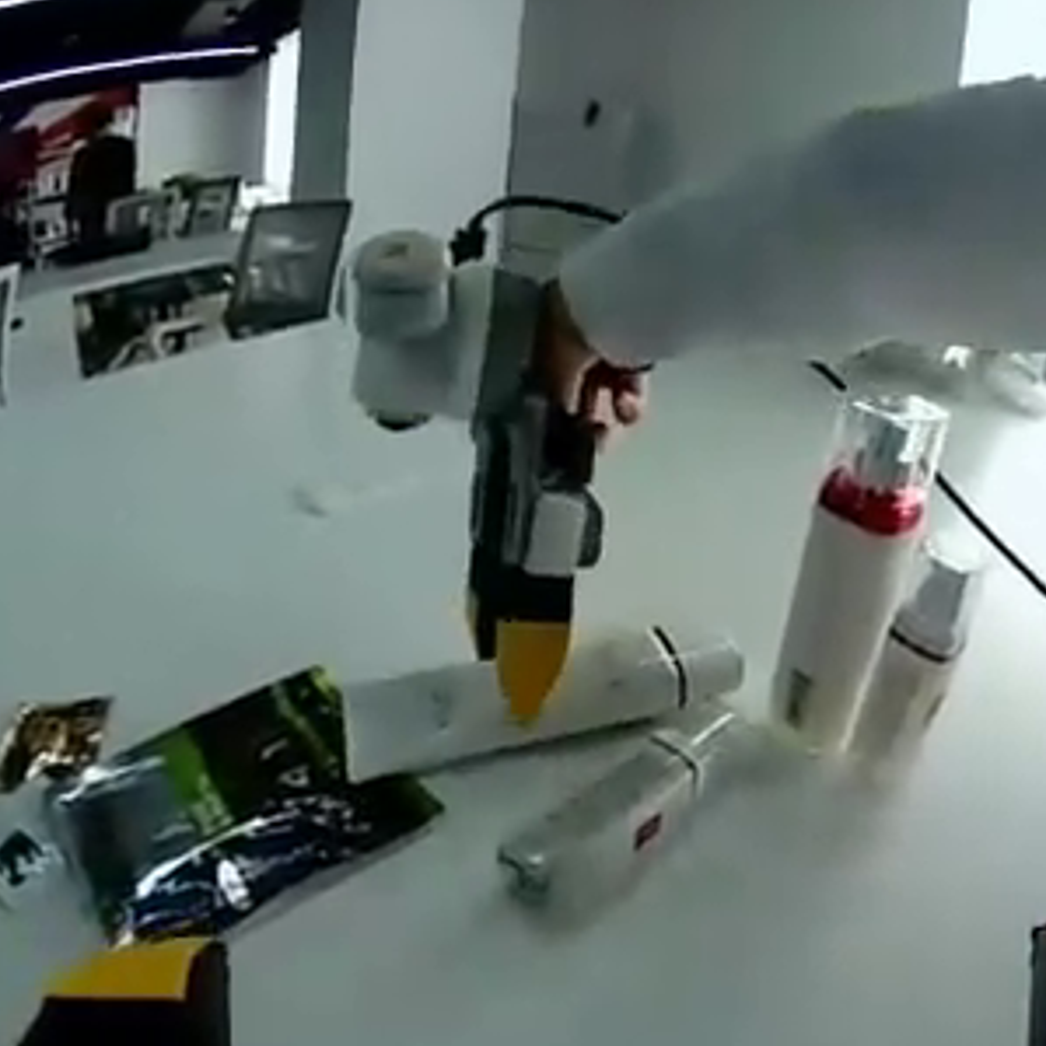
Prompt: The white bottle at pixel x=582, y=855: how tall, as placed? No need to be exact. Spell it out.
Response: three centimetres

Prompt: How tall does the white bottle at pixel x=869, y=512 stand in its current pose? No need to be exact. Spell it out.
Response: sixteen centimetres

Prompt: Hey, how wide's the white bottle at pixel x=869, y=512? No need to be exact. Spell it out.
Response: four centimetres

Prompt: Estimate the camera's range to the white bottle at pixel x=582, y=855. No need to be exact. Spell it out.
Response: twenty-six centimetres

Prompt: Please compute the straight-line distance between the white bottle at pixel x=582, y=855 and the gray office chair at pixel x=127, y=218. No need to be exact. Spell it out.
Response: four hundred two centimetres

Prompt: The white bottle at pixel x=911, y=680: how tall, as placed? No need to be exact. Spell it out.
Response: twelve centimetres

